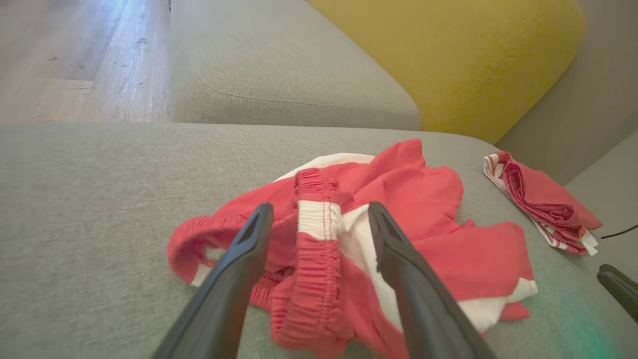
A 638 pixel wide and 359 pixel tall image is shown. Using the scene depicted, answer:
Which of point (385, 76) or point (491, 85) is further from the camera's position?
point (385, 76)

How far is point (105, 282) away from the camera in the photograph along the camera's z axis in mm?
128

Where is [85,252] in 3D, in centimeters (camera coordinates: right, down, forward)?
(-13.4, 3.6, 13.5)

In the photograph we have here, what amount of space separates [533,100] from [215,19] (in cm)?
83.8

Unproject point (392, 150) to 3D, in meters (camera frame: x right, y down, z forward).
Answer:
(0.086, -0.046, 0.285)

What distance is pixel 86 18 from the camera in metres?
1.067

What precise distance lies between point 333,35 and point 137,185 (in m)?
0.746

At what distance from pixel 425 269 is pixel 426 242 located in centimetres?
8.8

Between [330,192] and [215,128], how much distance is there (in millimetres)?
201

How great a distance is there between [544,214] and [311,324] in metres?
0.360

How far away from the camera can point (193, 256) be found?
133 mm

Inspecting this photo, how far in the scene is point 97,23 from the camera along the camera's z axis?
41.92 inches

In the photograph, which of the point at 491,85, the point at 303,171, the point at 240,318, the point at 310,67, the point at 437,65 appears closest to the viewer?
the point at 240,318

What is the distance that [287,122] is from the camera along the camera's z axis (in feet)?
1.451

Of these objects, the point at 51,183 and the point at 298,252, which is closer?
the point at 298,252

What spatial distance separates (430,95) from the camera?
64.7cm

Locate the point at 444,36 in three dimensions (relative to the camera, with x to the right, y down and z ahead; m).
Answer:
(0.319, -0.388, 0.603)

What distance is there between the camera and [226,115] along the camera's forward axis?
0.396 m

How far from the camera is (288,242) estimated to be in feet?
0.438

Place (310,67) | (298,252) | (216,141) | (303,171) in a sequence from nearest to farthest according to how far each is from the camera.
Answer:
(298,252) < (303,171) < (216,141) < (310,67)

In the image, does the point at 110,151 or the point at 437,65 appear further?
the point at 437,65

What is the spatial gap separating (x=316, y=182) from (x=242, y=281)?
76 millimetres

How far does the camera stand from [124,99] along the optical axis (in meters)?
0.781
